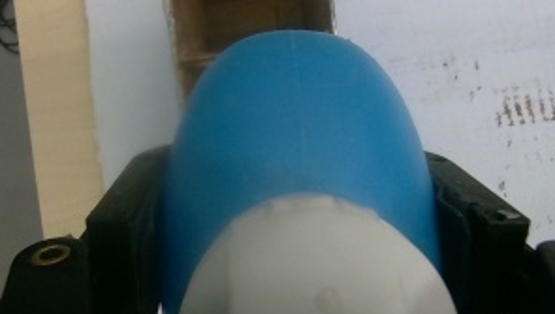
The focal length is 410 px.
Where along the depth axis is the point at column 533, row 49, counting from the camera (cm)?

43.2cm

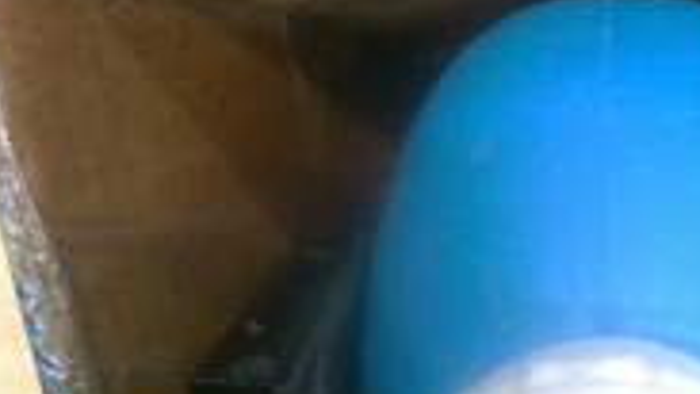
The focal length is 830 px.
Where along the depth axis is the point at column 346, row 131, counting from the camera (cm)?

17.3cm

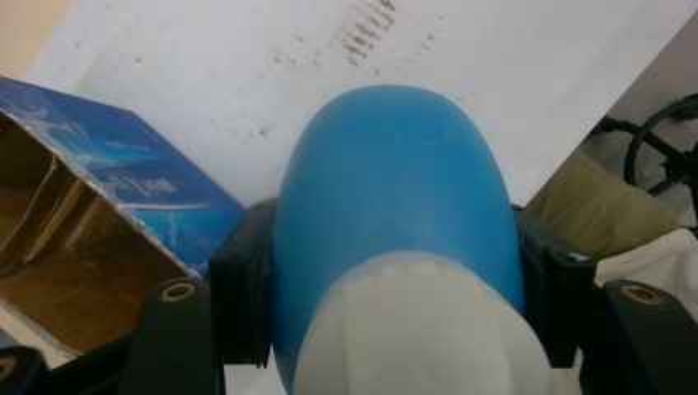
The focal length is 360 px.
Where along the depth axis is the box near column 101, row 216, counting from the camera (cm)?

30.2cm

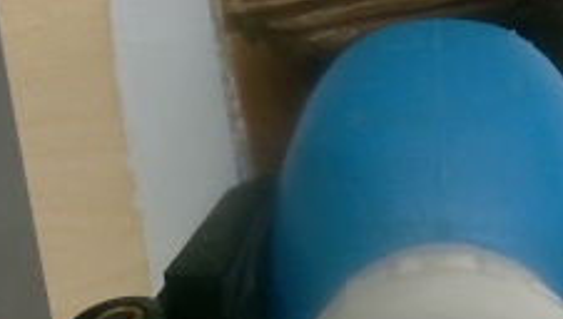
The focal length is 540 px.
Where along the depth axis is the point at column 16, row 275, counting from the camera (cm)?

118.3cm

